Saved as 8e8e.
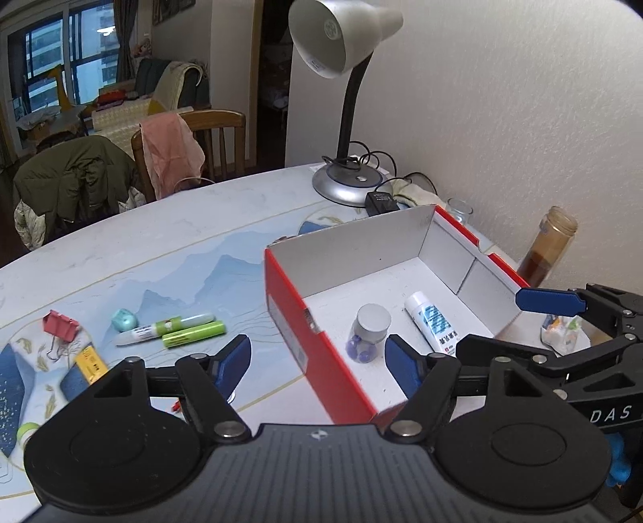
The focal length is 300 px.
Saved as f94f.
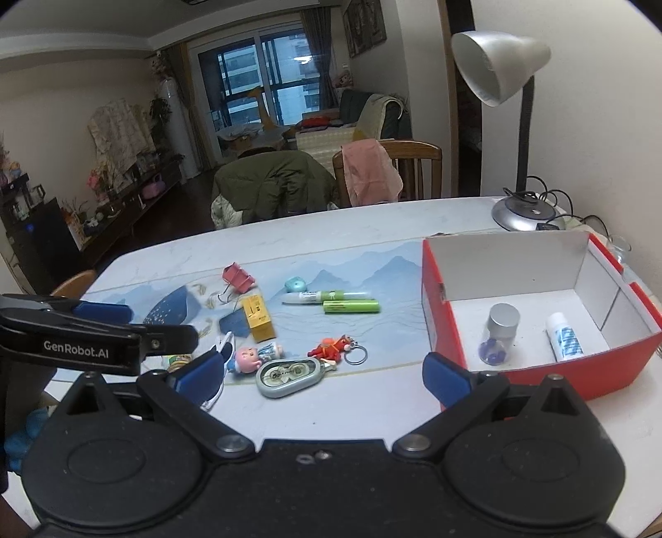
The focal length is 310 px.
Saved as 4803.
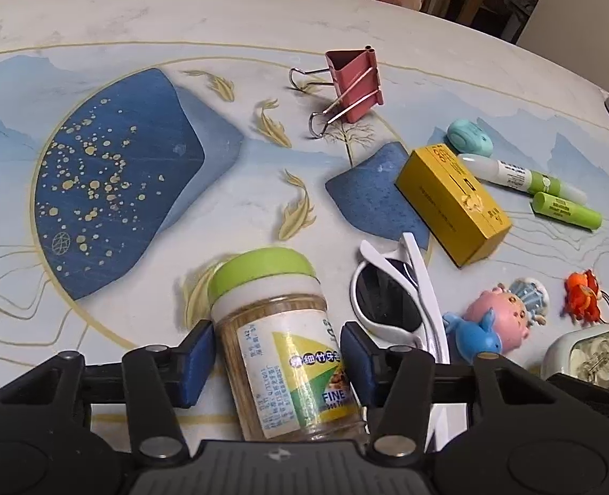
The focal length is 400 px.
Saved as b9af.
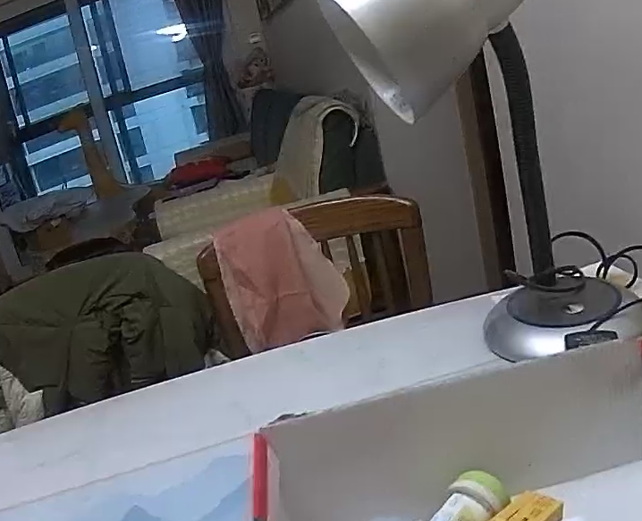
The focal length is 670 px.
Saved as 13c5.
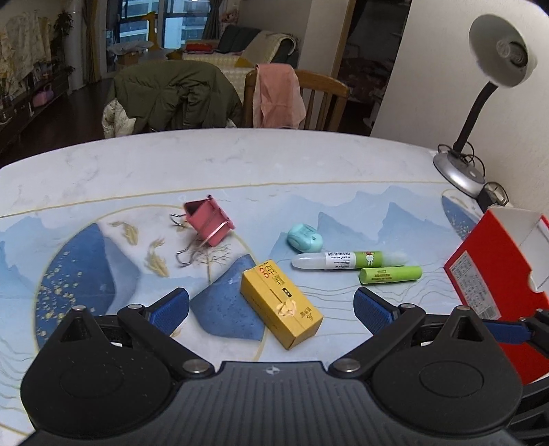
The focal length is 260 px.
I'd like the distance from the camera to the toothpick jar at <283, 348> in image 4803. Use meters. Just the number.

0.127

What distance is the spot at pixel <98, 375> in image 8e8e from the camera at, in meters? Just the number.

0.261

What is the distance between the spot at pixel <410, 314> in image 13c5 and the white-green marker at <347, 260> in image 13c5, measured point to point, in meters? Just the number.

0.174

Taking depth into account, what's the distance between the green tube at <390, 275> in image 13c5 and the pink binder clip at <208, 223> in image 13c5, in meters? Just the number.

0.198

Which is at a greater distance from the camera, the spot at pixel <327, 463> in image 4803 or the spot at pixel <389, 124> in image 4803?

spot at pixel <389, 124> in image 4803

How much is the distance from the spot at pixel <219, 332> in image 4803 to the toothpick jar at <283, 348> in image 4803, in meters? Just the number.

0.028

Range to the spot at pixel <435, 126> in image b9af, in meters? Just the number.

2.283

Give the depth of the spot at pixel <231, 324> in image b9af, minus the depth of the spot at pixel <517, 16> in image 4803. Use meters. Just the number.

-1.113

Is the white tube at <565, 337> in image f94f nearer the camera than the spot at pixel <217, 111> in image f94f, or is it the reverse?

white tube at <565, 337> in image f94f

